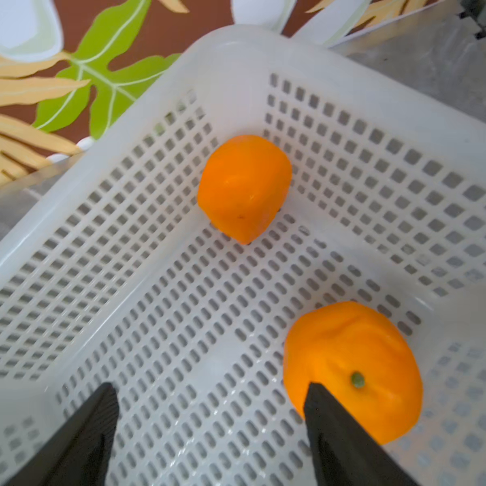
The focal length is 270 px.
Query: How wide does the orange at pixel (x=247, y=174) measure? Round it. Use a full sentence.
Result: A gripper closing on the orange at pixel (x=247, y=174) needs an opening of about 6 centimetres.
Query: Guess how far the white basket at pixel (x=433, y=221) is from the lens. Round it. Use a full sentence.
Result: Looking through the camera, the white basket at pixel (x=433, y=221) is about 16 centimetres away.
Query: Where along the depth axis is the orange at pixel (x=247, y=174), counting from the camera? Round it. Use a full sentence.
Result: Measured from the camera, the orange at pixel (x=247, y=174) is 18 centimetres away.
